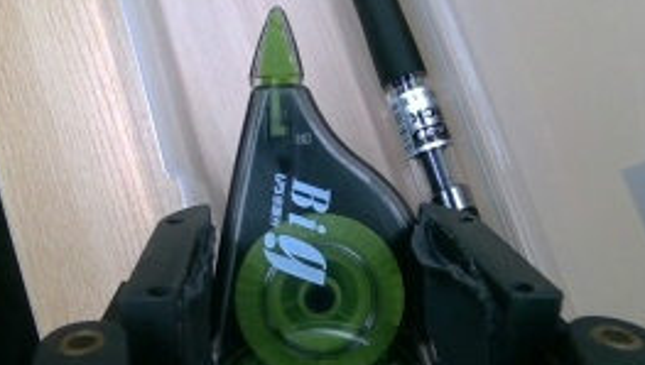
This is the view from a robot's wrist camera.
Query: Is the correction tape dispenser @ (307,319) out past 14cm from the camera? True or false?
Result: False.
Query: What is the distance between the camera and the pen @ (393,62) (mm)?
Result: Looks like 136mm.
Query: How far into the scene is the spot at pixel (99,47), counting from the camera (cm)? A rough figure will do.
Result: Roughly 15cm from the viewpoint.
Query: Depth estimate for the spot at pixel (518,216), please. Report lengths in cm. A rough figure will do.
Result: Roughly 14cm.
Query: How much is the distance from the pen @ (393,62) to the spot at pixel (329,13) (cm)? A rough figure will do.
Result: Somewhere around 3cm.
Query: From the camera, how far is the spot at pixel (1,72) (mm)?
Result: Roughly 149mm.
